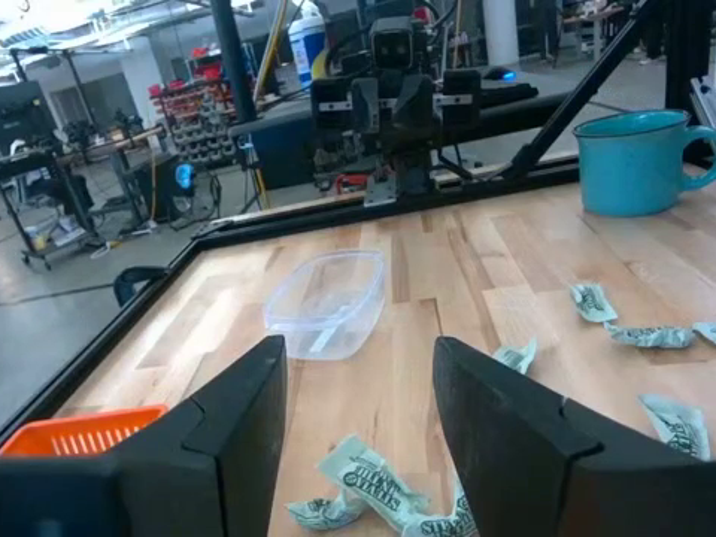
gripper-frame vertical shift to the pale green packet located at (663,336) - Down by 7.4 cm.
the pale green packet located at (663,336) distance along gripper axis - 15.4 cm.
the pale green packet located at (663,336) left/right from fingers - Right by 19.1 cm.
